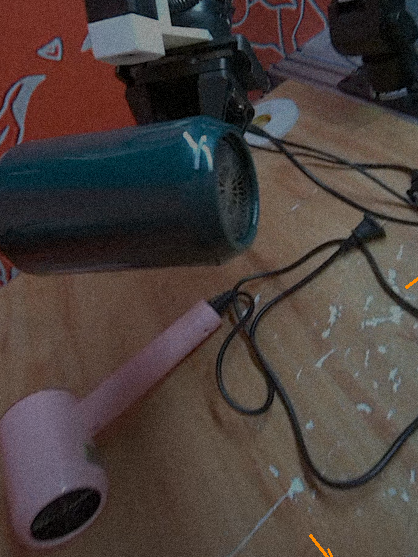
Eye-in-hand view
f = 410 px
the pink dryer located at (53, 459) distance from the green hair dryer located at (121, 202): 0.299 m
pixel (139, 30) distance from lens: 0.225 m
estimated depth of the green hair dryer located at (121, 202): 0.183 m
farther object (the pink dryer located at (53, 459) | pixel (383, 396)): The pink dryer located at (53, 459)
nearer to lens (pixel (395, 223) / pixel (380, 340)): Pixel (380, 340)
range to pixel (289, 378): 0.393 m
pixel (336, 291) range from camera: 0.414 m
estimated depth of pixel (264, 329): 0.438 m
